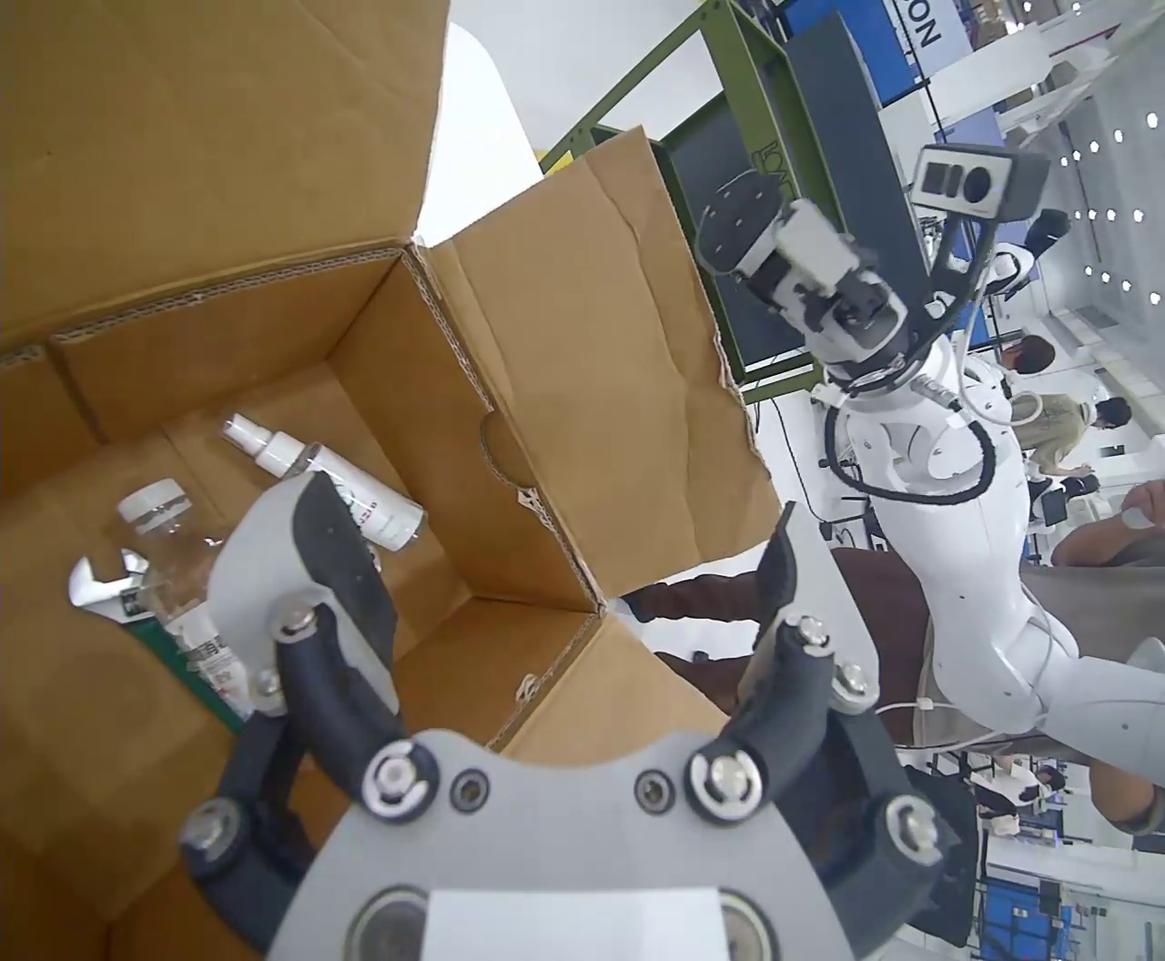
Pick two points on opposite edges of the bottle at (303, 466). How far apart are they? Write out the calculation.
True span ≈ 14.1 cm
Endpoints: (228, 419), (415, 536)
Apparent span = √((415 - 228)² + (536 - 419)²) = 221 px
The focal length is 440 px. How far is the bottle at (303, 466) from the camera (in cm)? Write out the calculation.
Distance from the camera = focal length × true span / apparent span = 440 × 14.1 / 221 = 28.1 cm
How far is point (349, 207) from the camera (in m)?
0.18
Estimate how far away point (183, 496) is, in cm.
24.8
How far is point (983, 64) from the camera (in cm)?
348.6
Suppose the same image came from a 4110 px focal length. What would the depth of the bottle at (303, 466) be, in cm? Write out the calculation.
Distance from the camera = focal length × true span / apparent span = 4110 × 14.1 / 221 = 262.2 cm
